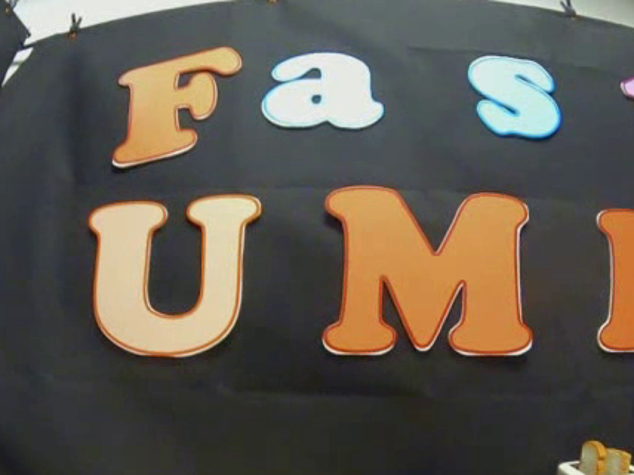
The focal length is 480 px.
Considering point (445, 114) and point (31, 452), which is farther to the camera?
point (445, 114)

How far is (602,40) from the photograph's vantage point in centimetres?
97.0

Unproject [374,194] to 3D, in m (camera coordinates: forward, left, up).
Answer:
(0.793, -0.096, 0.084)

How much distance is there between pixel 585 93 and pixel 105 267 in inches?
42.38

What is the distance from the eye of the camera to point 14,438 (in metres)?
0.628

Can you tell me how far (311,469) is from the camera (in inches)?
25.02

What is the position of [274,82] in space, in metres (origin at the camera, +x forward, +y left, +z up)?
(0.930, 0.078, 0.368)

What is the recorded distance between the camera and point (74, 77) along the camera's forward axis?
0.972 meters

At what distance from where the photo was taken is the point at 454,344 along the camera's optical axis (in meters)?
0.701

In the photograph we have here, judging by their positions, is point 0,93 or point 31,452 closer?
point 31,452

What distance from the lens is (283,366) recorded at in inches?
27.14

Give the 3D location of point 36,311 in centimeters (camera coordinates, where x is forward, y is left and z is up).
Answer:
(72.2, 49.5, -13.1)

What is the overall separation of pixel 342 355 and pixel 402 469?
0.227m

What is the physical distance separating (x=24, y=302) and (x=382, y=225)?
647 millimetres

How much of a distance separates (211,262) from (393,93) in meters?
0.521

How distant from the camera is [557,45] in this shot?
0.979 m

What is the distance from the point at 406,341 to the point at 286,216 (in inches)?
11.84

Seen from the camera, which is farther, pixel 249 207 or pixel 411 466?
pixel 249 207

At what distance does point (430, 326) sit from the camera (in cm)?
70.7

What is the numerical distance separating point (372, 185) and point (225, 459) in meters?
0.565

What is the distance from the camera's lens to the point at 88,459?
2.054ft
